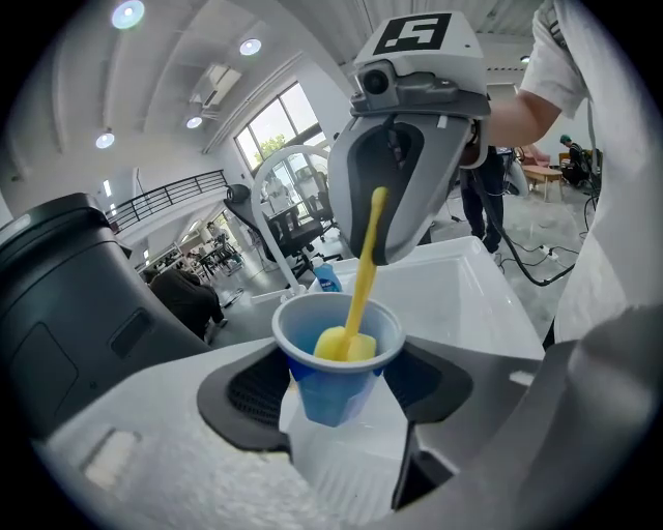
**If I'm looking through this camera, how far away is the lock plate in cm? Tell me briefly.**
I can't see the lock plate here.

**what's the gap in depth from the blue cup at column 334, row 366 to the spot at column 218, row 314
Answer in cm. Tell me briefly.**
Roughly 144.0cm farther from the camera.

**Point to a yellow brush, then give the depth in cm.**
column 357, row 299, 8.4cm

